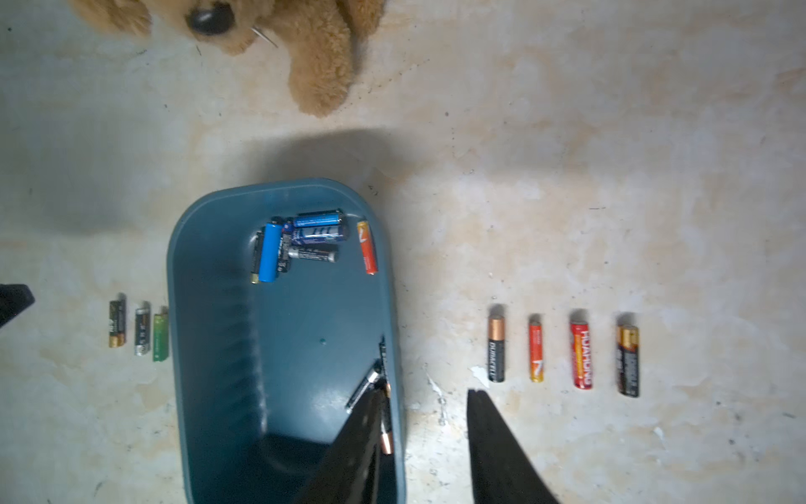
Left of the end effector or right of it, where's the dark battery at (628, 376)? Right, as far as I can tell.
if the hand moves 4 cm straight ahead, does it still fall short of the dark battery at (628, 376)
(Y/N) Y
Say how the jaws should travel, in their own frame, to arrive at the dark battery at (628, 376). It's 15.9 cm right, 8.8 cm down and 8.9 cm forward in the gripper's frame.
